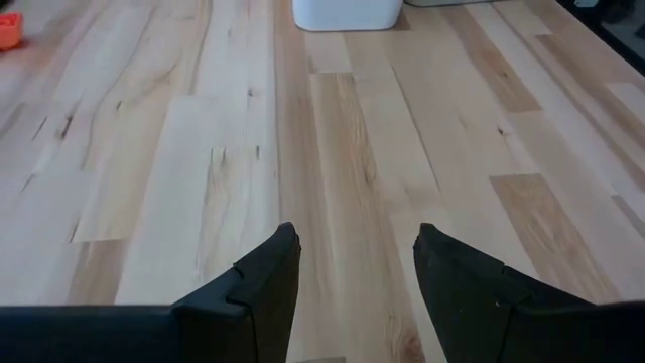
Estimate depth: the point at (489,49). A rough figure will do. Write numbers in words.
three hundred seventy-three millimetres
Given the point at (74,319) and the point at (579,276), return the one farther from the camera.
the point at (579,276)
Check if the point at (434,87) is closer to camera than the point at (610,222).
no
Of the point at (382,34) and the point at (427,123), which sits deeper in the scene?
the point at (382,34)
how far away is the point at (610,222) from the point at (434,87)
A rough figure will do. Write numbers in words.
one hundred eighty-three millimetres
